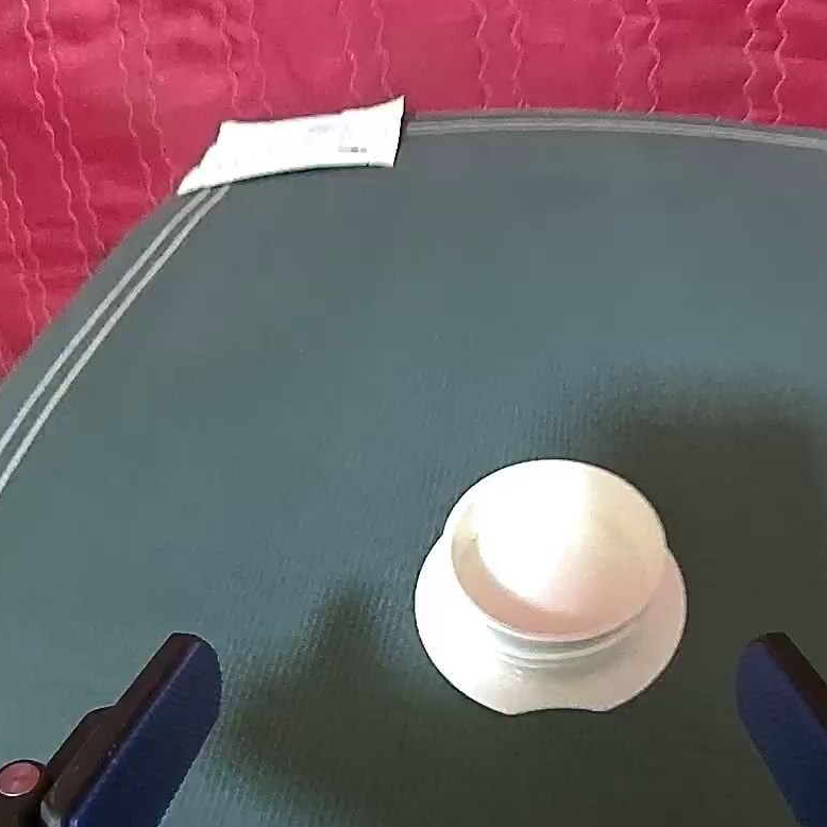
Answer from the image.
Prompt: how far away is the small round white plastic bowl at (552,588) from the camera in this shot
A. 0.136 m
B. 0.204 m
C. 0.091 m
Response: A

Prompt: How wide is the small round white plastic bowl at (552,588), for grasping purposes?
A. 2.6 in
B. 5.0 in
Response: A

